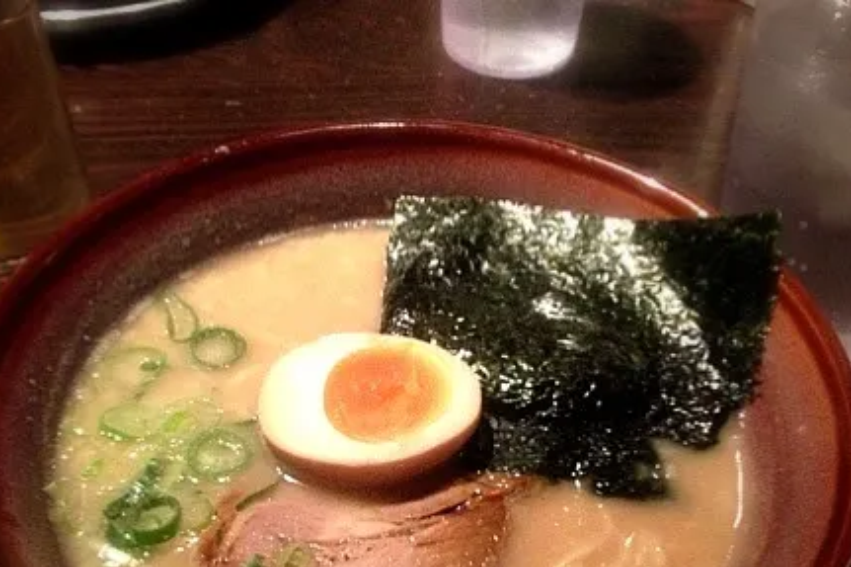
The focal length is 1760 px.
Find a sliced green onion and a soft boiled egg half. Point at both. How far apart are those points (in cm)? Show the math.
Sliced green onion: pixel (145, 524), depth ~ 43.4 cm
Soft boiled egg half: pixel (368, 407), depth ~ 44.2 cm
Offset in the image plane ~ 6.2 cm
Depth offset = 44.2 - 43.4 = 0.8 cm
Total distance = sqrt(offset in the image plane**2 + depth offset**2) = sqrt(6.2**2 + 0.8**2) = 6.3 cm
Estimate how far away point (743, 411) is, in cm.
45.1
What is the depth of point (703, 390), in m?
0.452
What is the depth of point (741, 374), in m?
0.444
